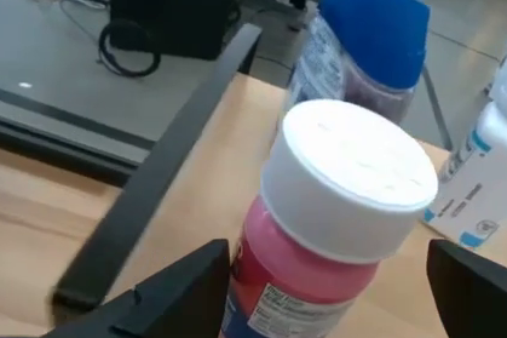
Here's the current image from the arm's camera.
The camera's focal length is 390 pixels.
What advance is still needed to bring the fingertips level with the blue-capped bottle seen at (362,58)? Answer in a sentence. Measured along the approach axis, the fingertips are short of the blue-capped bottle seen at (362,58) by 6.4 cm.
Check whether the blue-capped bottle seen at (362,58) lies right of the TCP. yes
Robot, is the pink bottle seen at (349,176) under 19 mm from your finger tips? no
